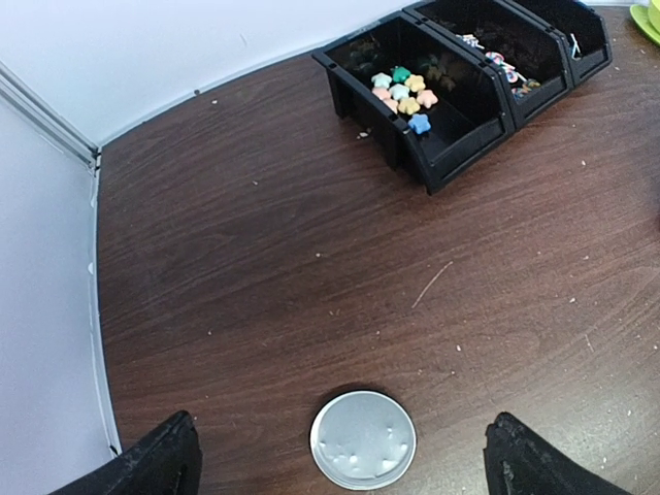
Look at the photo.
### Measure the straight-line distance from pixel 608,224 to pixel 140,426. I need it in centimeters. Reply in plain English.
Taking depth into account, pixel 608,224 and pixel 140,426 are 53.7 cm apart.

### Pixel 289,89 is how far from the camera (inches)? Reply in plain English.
The distance from the camera to pixel 289,89 is 15.8 in.

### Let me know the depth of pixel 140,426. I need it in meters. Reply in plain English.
The z-distance from the camera to pixel 140,426 is 0.298 m.

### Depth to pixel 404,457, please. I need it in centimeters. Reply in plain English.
The distance from the camera to pixel 404,457 is 25.6 cm.

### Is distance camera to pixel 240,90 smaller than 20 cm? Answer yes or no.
No

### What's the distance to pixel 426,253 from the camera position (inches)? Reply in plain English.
Relative to the camera, pixel 426,253 sits at a depth of 12.2 in.

